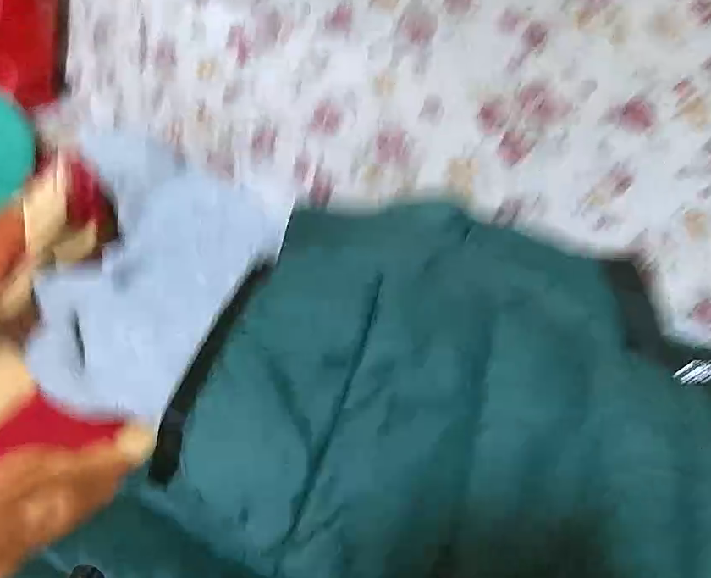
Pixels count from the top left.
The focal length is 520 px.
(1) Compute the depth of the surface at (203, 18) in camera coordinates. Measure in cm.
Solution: The distance between the lens and the surface at (203, 18) is 48.2 centimeters.
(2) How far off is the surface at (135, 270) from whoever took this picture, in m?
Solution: The surface at (135, 270) has a depth from the camera of 0.364 meters.
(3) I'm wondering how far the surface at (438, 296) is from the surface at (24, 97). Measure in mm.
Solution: Going straight from the surface at (24, 97) to the surface at (438, 296) covers 543 millimeters.
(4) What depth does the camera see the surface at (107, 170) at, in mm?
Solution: The distance from the camera to the surface at (107, 170) is 400 millimeters.
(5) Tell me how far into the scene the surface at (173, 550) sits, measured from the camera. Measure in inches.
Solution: The distance between the lens and the surface at (173, 550) is 6.1 inches.
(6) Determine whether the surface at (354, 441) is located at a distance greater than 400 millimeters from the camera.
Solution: No.
